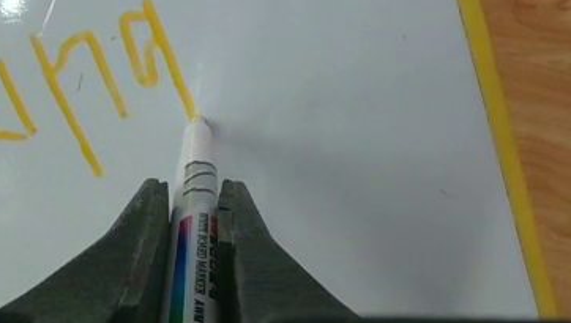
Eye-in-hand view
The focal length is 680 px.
From the viewpoint of this photo, the spot at pixel [409, 128] is 20.1 centimeters away.
Relative to the camera, the spot at pixel [126, 120] sits at a depth of 19.3 centimeters.
Measured from the camera, the spot at pixel [570, 276] is 29.9 centimeters away.
Relative to the camera, the spot at pixel [475, 167] sits at a depth of 20.9 centimeters.
The 3D distance between the spot at pixel [570, 276] and the spot at pixel [126, 120] comes to 20.4 centimeters.
Judging by eye, the spot at pixel [346, 10] is 18.3 centimeters from the camera.
The estimated depth of the spot at pixel [451, 263] from the camera is 22.4 centimeters.
